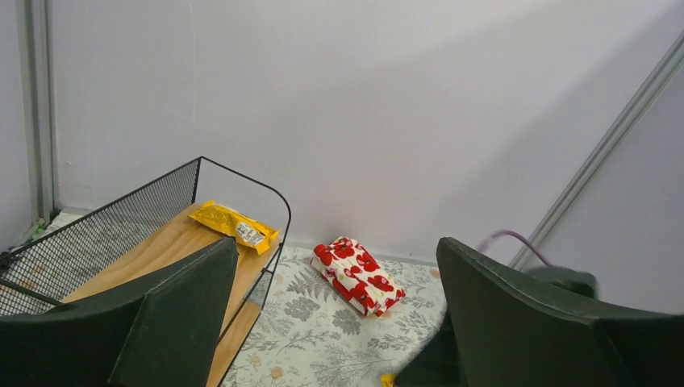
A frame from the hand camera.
Tell me whether the yellow candy bag @ x=252, y=234 sits left of the fingers.
[a] Yes
[b] No
Answer:
a
